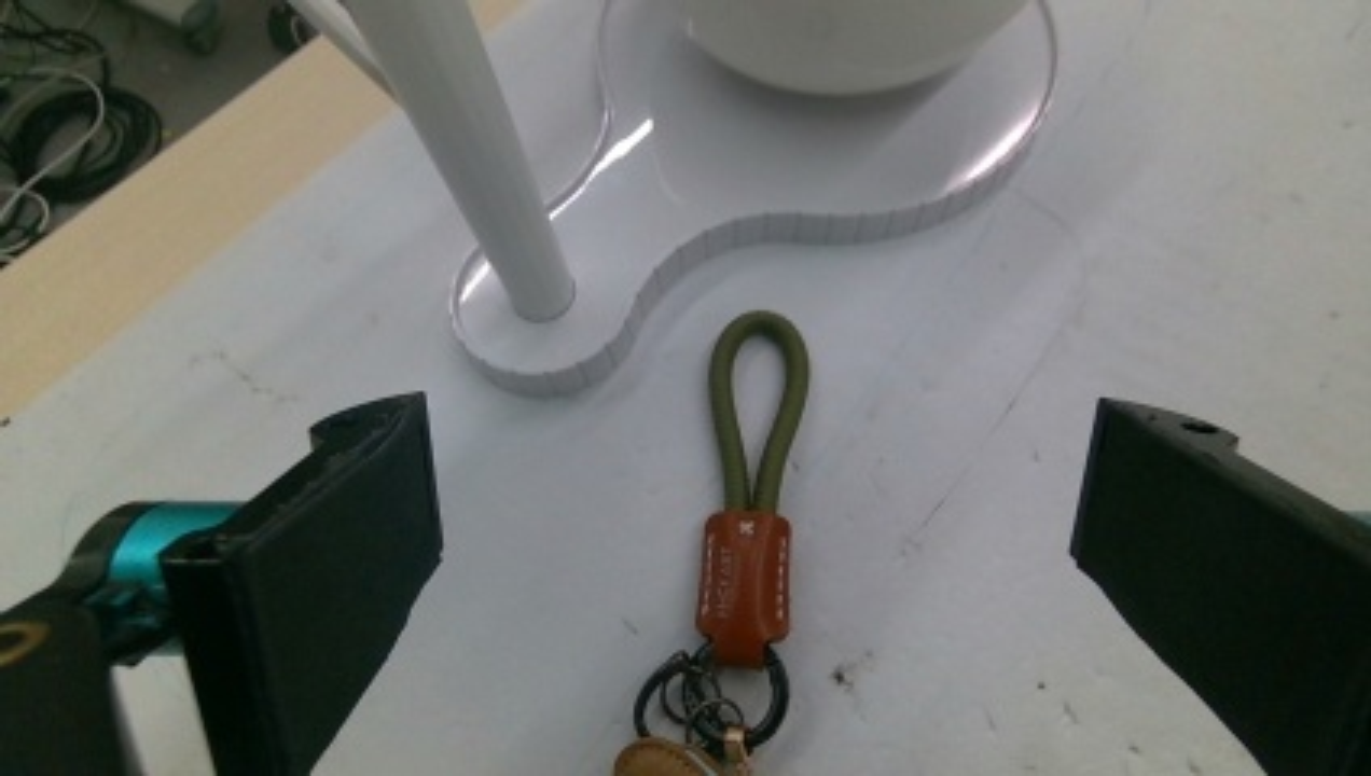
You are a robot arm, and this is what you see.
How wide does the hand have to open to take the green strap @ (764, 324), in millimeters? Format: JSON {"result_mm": 26}
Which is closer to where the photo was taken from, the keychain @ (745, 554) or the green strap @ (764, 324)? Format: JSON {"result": "keychain"}
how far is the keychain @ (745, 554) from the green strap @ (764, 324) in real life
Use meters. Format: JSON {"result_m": 0.073}
